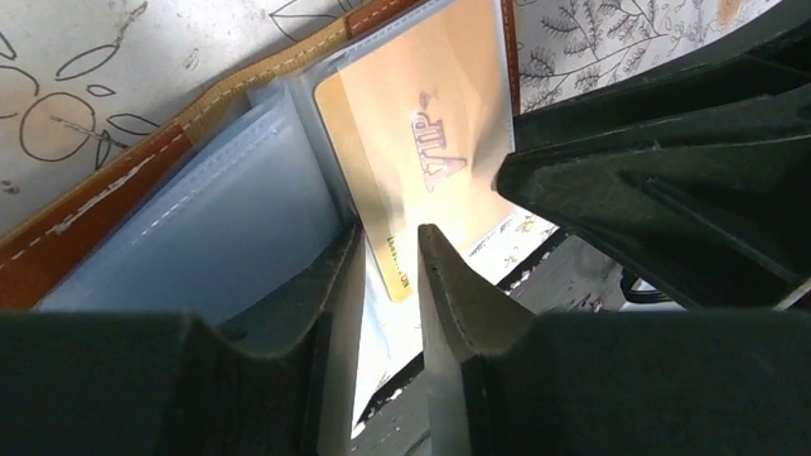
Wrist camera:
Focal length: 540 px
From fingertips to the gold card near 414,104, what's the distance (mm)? 35 mm from the fingertips.
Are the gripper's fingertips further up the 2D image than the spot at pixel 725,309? Yes.
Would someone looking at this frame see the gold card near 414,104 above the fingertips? Yes.
